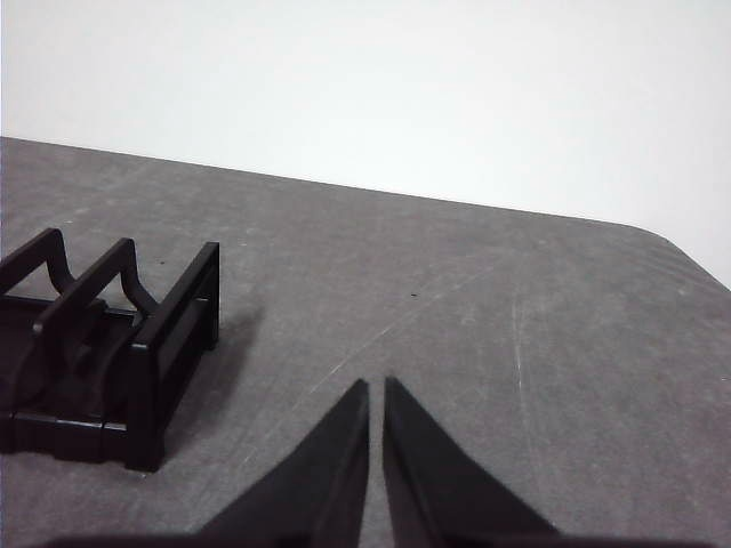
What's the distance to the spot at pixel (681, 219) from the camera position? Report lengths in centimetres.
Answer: The camera is 74.3 centimetres from the spot at pixel (681, 219).
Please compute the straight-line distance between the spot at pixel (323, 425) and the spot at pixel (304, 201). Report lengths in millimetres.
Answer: Around 572 millimetres.
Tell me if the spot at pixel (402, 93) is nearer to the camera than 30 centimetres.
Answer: No.
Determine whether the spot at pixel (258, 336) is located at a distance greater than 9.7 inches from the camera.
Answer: Yes.
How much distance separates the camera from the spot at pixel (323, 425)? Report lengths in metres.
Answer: Its depth is about 0.097 metres.
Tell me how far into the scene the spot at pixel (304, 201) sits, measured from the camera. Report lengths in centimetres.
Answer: 65.0 centimetres, roughly.
